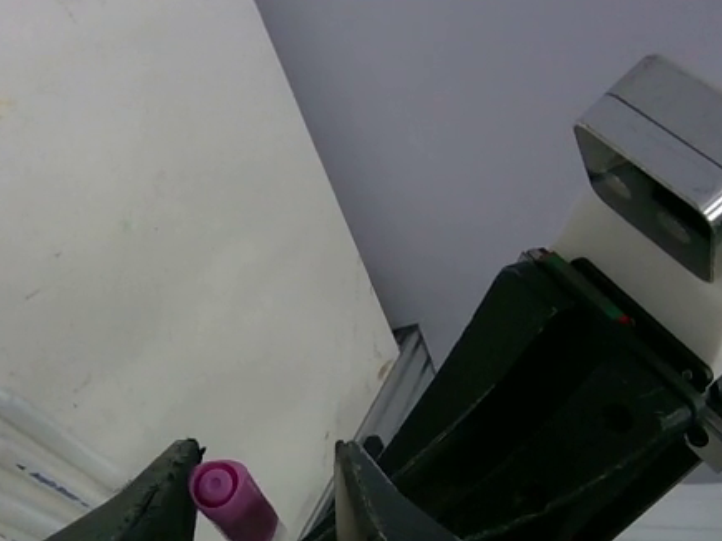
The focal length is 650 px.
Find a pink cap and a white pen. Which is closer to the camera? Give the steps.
Pink cap: at (224, 492), depth ≈ 12.8 cm
White pen: at (14, 409), depth ≈ 33.0 cm
Depths: 12.8 < 33.0
Closer: pink cap
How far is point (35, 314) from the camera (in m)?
0.359
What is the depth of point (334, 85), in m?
0.682
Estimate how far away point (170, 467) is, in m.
0.122
